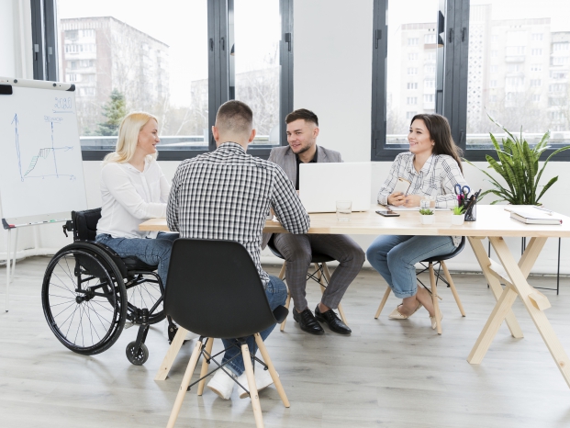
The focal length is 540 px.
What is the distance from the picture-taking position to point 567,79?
430 cm

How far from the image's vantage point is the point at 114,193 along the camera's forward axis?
9.05 feet

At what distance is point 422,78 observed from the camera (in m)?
4.52

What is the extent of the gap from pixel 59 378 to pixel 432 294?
2.00 m

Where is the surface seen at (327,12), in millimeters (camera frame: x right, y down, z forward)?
(339, -1618, 4367)

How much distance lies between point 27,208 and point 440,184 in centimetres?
273

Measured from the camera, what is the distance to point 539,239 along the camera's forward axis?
2549 millimetres

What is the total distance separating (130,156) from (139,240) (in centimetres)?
48

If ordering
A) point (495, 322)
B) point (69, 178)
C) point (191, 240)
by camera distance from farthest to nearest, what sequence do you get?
point (69, 178) > point (495, 322) > point (191, 240)

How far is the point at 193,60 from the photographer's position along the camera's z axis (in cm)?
482

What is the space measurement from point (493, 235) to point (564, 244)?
2358mm

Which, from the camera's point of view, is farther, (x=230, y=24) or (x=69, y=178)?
(x=230, y=24)

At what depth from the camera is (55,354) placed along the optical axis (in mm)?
2816

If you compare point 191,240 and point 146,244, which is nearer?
point 191,240

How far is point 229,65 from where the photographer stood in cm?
476

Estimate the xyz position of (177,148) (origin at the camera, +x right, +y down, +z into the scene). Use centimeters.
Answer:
(-97, -59, 494)

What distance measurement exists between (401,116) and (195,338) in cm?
264

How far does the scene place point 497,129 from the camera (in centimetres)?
446

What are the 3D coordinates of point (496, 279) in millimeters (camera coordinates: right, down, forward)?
(1154, 359, 2962)

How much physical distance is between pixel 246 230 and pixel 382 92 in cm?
290

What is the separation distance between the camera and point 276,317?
6.50 ft

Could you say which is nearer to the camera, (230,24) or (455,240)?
(455,240)

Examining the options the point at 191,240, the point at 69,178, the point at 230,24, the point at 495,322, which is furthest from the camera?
the point at 230,24
